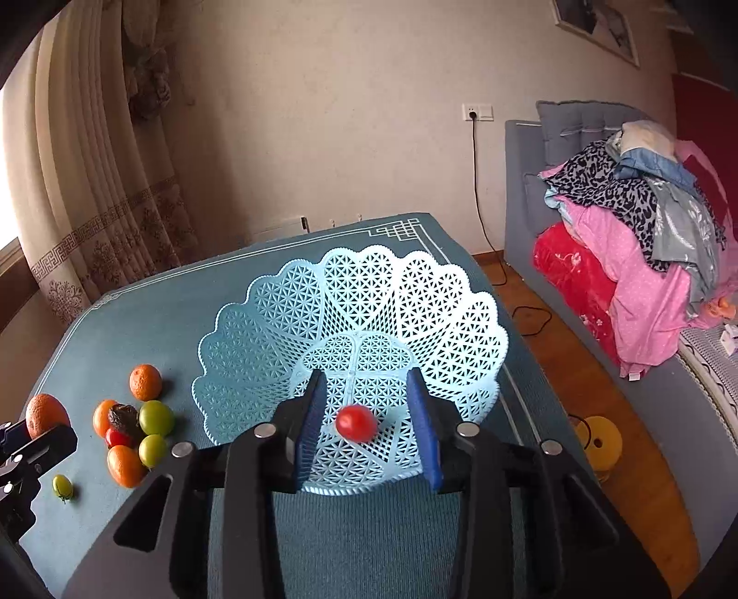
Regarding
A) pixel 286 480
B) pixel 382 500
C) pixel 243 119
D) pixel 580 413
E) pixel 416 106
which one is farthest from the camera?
pixel 416 106

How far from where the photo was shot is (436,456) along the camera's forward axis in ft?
0.226

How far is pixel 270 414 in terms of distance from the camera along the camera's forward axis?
0.185m

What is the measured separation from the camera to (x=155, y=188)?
97.2 cm

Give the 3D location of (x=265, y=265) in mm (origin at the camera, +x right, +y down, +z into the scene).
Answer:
(-155, -60, 418)

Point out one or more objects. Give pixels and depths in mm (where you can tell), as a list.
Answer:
- tomato [355,423]: 161 mm
- small green fruit [62,486]
- basket [414,295]: 253 mm

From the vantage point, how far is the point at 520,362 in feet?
0.691

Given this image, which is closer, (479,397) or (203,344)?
(479,397)

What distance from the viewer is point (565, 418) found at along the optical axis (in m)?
0.161

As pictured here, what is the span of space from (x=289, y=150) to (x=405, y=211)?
663mm

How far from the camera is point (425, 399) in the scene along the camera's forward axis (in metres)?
0.095

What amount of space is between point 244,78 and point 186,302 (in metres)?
1.201

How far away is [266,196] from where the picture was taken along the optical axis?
4.172 feet

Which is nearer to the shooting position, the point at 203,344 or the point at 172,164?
the point at 203,344

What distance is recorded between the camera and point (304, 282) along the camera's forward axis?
270 millimetres

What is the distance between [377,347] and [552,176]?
1.389 metres

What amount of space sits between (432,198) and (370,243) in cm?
113.0

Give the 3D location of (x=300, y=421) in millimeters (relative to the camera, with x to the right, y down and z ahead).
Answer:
(-20, 36, 81)
